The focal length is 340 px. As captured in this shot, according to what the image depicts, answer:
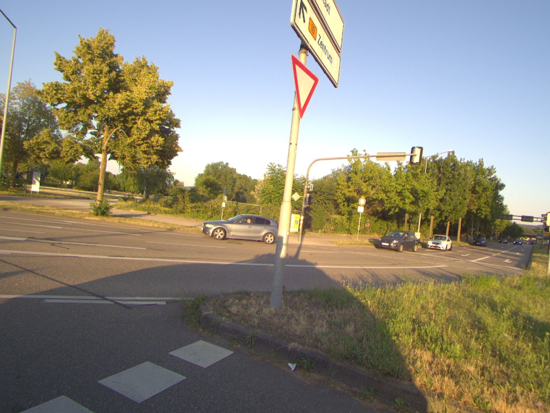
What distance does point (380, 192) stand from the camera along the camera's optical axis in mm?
32806

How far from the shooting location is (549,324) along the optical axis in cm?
517

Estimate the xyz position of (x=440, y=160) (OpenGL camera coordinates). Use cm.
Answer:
(2014, 541, -4014)

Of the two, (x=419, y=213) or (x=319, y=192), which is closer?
(x=319, y=192)

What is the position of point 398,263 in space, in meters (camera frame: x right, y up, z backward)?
(5.67, -2.52, -15.11)

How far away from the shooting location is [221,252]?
1220cm

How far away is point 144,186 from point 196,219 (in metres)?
23.3

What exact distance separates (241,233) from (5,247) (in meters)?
10.2

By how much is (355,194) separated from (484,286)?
83.2 feet

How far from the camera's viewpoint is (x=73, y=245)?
9870 mm

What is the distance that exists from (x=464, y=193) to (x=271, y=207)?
3153cm

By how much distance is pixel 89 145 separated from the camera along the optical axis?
2150cm

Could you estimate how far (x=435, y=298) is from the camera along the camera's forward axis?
6510 mm

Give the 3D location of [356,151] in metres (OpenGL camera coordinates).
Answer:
(8.07, 5.17, -33.06)

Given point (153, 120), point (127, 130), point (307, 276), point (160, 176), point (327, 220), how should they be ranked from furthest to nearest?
point (160, 176) → point (327, 220) → point (127, 130) → point (153, 120) → point (307, 276)

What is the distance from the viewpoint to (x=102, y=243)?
10971 mm

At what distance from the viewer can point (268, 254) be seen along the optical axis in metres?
13.3

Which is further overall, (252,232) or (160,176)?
(160,176)

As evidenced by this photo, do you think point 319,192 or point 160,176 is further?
point 160,176

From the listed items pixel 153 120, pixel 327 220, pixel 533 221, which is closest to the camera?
pixel 153 120

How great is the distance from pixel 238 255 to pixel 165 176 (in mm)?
40188

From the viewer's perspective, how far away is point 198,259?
9.86m

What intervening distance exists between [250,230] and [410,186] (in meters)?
20.6
